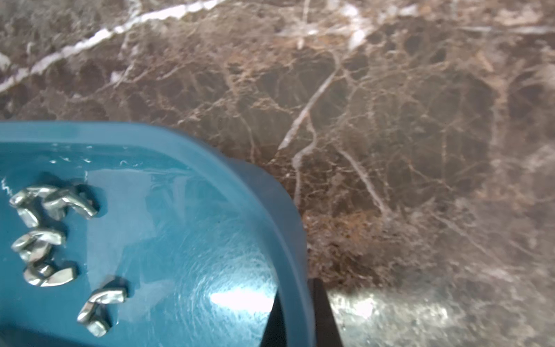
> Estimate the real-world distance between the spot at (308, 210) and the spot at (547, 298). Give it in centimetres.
10.6
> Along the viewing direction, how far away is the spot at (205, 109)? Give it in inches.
5.1
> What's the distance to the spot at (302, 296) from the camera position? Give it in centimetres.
6.4
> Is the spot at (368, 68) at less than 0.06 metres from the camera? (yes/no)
no
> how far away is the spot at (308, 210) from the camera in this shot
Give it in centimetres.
11.8
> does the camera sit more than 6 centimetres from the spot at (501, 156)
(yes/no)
yes
